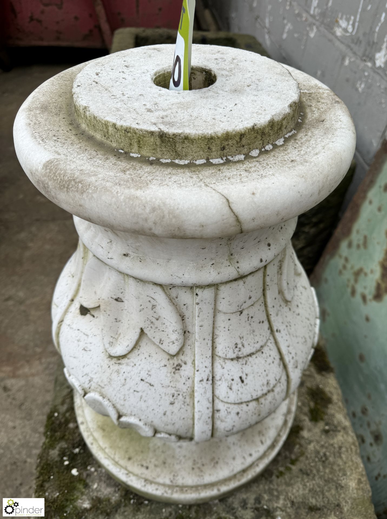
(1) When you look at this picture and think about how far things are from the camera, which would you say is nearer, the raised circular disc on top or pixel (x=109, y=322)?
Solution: The raised circular disc on top
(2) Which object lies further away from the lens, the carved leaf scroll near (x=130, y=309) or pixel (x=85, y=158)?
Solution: The carved leaf scroll near (x=130, y=309)
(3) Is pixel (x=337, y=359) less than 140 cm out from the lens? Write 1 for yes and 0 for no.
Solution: 1
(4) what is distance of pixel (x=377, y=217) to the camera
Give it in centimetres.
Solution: 87.3 cm
